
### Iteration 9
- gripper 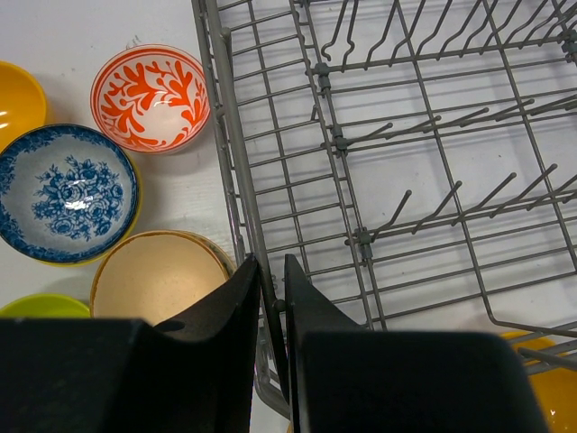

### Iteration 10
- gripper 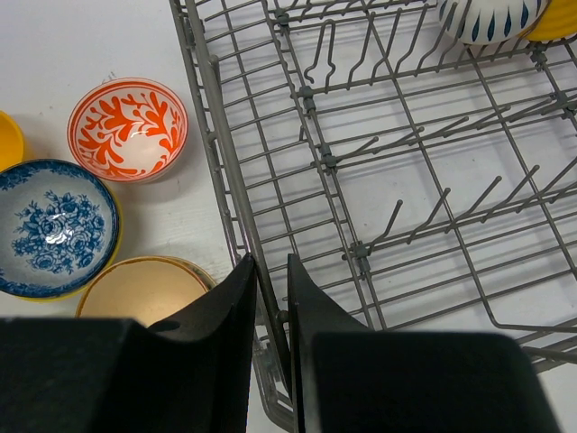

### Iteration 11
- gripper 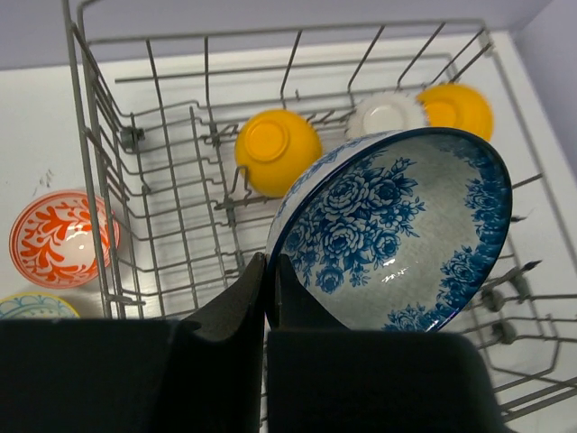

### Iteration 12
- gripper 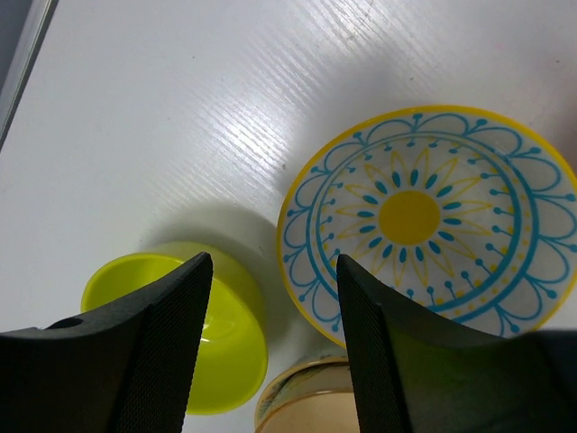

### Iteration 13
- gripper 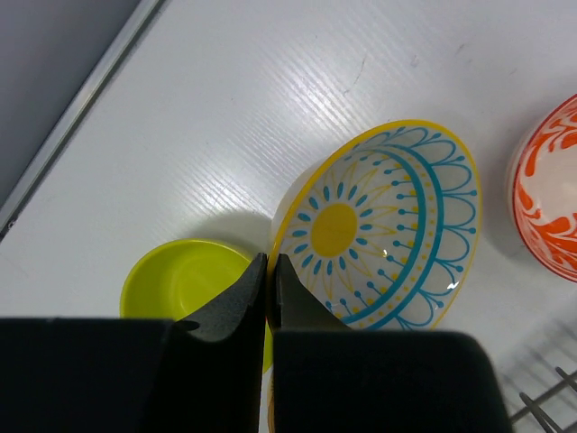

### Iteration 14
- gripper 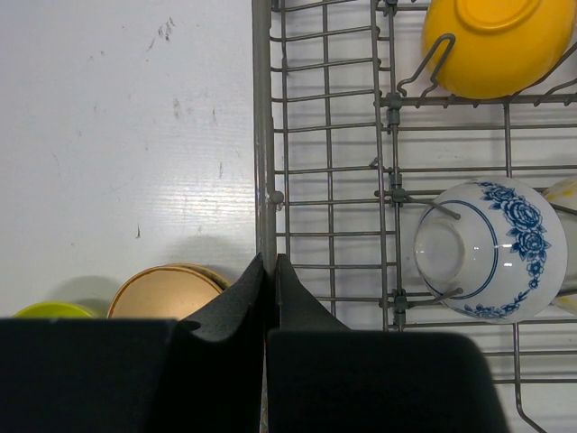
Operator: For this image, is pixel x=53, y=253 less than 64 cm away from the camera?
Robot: Yes.
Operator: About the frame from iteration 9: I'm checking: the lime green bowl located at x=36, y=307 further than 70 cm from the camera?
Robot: No.
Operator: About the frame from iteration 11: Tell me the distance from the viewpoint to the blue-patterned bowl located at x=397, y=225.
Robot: Around 19.5 cm.
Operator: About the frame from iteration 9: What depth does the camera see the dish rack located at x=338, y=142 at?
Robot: Around 38.2 cm.
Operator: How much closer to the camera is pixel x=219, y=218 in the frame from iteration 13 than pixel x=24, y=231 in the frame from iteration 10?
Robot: 5.6 cm.
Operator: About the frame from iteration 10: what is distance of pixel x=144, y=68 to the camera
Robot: Around 42.8 cm.
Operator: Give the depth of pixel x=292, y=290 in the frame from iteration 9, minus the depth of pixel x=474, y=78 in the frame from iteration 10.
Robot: -35.6 cm.
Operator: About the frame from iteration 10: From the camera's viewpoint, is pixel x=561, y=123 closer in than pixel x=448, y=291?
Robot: No.
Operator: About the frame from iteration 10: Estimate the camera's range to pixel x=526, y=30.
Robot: Around 40.1 cm.
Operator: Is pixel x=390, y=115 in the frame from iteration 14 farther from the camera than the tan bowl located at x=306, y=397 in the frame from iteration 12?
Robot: Yes.
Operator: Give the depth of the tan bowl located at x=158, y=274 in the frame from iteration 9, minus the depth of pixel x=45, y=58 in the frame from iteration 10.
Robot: -10.4 cm.
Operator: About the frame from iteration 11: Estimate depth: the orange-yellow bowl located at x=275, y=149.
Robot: Around 39.3 cm.
